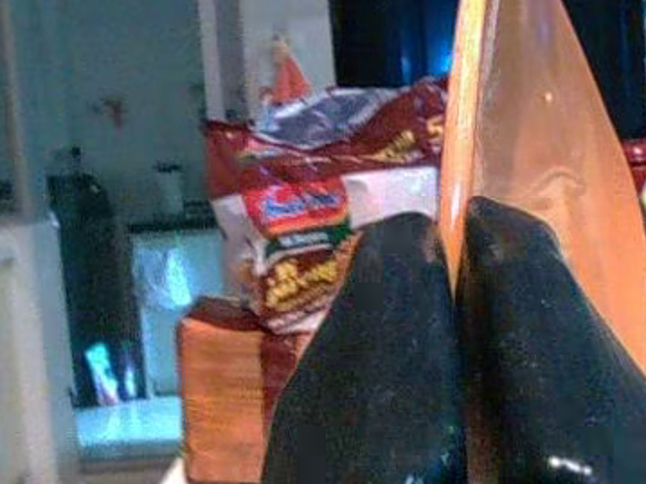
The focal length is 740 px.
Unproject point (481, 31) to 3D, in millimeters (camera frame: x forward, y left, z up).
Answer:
(101, -23, 30)

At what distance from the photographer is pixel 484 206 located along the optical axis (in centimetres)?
8.8

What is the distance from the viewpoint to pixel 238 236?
52.2 cm

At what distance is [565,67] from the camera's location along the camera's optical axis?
0.191 meters

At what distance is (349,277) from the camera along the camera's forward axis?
0.266 ft

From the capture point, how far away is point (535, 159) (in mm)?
178

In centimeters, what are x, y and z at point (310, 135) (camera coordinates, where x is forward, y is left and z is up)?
(53.7, 0.9, 7.9)

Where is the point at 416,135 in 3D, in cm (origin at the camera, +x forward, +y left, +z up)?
(48.1, -6.3, 7.1)

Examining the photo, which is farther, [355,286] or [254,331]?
[254,331]

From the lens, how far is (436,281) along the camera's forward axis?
0.076 meters

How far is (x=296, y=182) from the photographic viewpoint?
0.490m

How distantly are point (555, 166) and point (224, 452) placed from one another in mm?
390

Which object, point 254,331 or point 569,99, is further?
point 254,331

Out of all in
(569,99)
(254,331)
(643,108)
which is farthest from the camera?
(643,108)

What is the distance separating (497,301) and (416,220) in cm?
2.1

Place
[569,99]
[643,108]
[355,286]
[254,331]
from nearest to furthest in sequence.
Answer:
[355,286] < [569,99] < [254,331] < [643,108]

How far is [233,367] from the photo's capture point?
50.8cm

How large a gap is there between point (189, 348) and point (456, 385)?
46.8 centimetres

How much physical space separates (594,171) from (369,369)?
17.3 centimetres

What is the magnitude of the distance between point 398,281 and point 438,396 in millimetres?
16

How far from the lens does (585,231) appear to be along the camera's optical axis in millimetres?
209

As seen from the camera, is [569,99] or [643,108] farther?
[643,108]

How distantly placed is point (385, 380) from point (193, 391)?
0.474 metres
